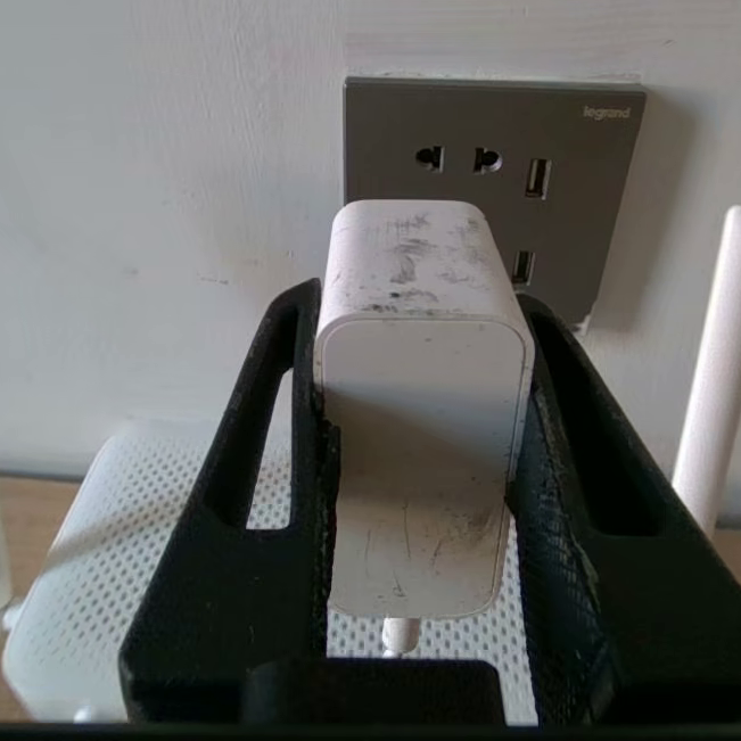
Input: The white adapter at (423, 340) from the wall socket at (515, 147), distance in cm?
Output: Roughly 15.3 cm.
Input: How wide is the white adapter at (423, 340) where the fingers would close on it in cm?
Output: Looks like 2.7 cm.
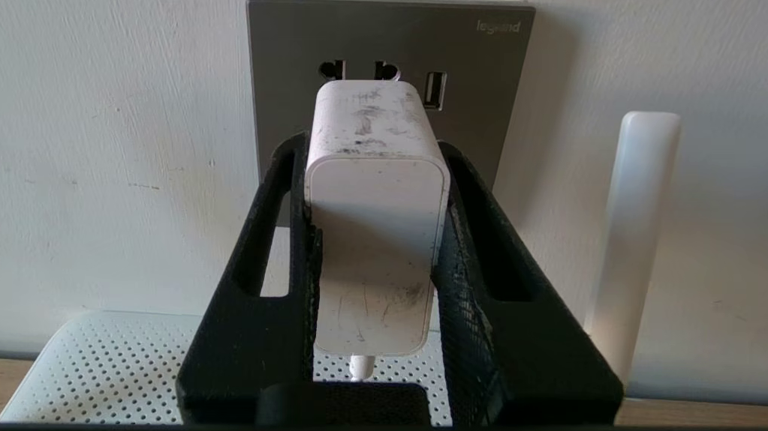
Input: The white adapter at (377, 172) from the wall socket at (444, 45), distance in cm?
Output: Roughly 7.8 cm.
